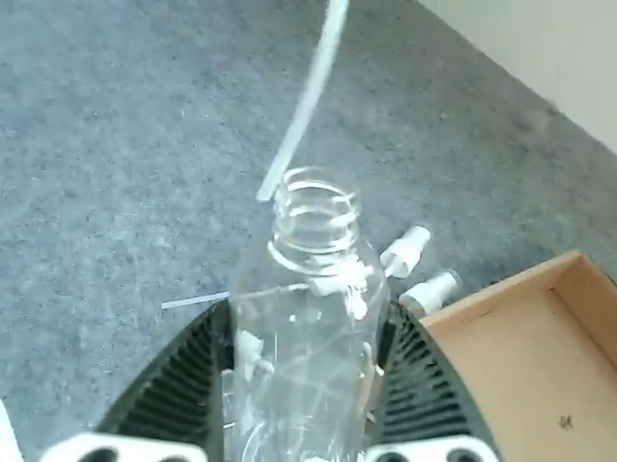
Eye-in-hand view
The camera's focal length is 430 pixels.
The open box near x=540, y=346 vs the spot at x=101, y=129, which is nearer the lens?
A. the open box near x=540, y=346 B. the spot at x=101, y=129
A
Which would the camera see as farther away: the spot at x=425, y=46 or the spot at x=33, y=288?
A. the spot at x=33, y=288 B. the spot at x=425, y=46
B
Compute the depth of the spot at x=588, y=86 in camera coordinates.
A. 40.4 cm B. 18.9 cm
A
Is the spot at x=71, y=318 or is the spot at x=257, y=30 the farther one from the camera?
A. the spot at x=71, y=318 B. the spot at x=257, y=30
B
